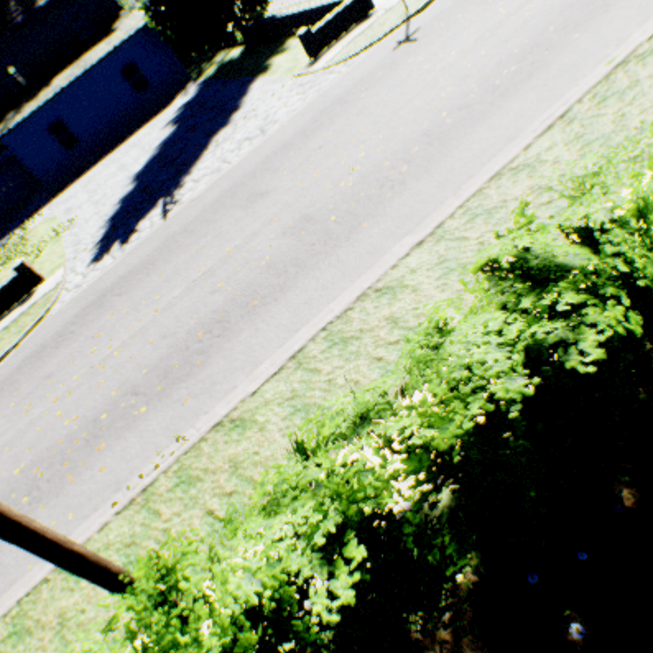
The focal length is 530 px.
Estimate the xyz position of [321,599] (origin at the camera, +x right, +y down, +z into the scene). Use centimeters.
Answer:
(-3, 154, 295)

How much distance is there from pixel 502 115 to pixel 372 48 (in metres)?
8.26

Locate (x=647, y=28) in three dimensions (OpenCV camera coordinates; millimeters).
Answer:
(5179, -4797, 8554)

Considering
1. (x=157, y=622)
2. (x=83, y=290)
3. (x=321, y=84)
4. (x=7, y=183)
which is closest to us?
(x=157, y=622)

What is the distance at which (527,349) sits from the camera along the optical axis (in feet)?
11.2

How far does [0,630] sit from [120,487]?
2136mm

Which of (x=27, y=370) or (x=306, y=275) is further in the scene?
(x=27, y=370)

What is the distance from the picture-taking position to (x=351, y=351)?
6759 millimetres

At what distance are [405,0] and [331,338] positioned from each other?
1477 cm

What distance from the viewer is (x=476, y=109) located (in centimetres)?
971

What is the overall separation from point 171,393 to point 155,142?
60.0 ft

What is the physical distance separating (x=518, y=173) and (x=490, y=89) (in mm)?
3367

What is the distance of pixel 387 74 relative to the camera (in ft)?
44.2

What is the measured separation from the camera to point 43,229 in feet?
76.6

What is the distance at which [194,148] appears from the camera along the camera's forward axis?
18.9m

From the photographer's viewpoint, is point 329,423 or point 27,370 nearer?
point 329,423

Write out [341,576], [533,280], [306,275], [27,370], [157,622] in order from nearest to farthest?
[341,576] → [157,622] → [533,280] → [306,275] → [27,370]

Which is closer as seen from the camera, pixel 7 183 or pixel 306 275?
pixel 306 275

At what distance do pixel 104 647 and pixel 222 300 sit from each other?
686 centimetres

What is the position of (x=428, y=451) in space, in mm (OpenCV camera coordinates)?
(652, 799, 3347)

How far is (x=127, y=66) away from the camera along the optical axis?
29.0 meters

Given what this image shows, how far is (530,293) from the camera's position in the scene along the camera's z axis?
3.62 meters

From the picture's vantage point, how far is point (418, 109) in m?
11.0
